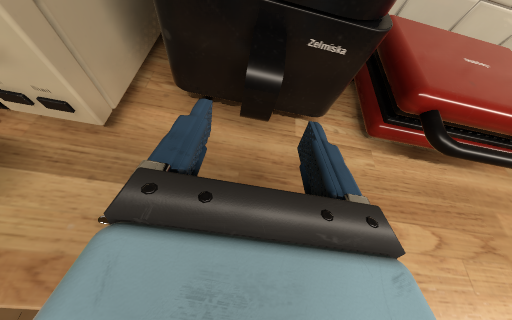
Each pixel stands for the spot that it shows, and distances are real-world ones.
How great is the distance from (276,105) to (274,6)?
0.133 metres

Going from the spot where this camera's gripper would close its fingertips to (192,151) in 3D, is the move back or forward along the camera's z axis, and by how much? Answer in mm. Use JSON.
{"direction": "back", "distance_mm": 58}

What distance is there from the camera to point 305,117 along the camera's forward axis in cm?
34.9

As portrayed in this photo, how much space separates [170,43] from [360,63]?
23.6 centimetres

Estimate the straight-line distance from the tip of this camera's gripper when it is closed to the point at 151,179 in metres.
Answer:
0.102

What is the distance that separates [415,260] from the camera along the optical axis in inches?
10.33

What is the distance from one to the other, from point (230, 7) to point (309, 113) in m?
0.183

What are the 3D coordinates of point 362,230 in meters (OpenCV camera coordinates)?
(0.037, 0.025, 0.065)

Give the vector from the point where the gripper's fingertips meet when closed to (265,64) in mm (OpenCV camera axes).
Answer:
(7, -65, 28)

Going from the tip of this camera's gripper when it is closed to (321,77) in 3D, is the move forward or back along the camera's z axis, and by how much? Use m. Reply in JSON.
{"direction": "forward", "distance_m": 0.095}

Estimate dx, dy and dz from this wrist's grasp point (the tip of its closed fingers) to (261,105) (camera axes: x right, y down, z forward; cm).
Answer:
(0.4, -3.2, 5.2)

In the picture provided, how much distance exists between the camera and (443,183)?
33.7cm

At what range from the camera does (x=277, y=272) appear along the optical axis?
0.048 metres

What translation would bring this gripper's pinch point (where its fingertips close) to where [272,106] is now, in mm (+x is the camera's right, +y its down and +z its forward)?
(16, -31, 52)

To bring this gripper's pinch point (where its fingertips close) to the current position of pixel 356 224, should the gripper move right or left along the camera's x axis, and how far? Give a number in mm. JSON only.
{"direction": "right", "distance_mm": 34}

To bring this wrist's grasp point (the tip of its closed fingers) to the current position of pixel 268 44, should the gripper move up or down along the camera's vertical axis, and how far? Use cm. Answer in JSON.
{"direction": "up", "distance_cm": 9.1}

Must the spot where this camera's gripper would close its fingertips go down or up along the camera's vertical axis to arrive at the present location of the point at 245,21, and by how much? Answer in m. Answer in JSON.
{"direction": "up", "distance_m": 0.119}

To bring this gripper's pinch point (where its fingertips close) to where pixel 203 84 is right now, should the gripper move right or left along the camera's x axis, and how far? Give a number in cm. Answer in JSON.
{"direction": "left", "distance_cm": 8.0}

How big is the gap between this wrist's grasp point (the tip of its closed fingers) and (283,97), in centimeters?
15.2

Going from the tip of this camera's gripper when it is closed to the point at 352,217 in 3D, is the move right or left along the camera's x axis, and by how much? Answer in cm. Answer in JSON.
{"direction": "right", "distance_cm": 3.3}
